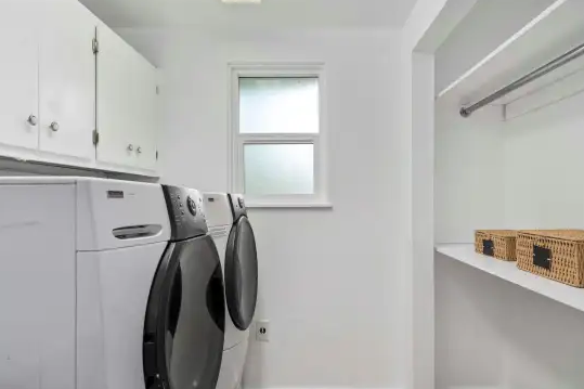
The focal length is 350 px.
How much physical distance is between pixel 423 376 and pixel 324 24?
7.25 ft

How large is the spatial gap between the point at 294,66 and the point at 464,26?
3.54 feet

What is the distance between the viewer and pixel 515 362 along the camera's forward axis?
2126 millimetres

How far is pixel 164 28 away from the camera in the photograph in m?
2.32

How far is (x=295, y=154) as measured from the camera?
244 centimetres

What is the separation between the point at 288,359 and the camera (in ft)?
7.41

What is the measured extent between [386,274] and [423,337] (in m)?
0.42

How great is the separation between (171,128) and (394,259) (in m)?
1.68

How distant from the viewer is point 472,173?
226 centimetres

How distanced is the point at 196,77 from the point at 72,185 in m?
1.81

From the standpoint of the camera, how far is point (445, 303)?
223 centimetres

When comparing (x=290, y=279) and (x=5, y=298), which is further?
(x=290, y=279)

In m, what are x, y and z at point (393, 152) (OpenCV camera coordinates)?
(0.65, -0.27, 2.30)

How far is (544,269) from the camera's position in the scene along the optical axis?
1.22 meters

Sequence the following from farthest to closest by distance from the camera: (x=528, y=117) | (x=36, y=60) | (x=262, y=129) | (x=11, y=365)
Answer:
(x=262, y=129)
(x=528, y=117)
(x=36, y=60)
(x=11, y=365)

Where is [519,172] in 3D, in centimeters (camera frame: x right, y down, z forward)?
(135, -13, 213)

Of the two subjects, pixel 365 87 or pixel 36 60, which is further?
pixel 365 87

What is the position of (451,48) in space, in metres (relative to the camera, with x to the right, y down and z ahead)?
(1.00, -0.91, 2.27)

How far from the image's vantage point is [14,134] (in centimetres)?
120

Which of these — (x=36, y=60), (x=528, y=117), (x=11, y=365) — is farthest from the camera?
(x=528, y=117)

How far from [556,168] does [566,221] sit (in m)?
0.28

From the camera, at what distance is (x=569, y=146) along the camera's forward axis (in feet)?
5.74

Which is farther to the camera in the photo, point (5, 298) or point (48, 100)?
point (48, 100)
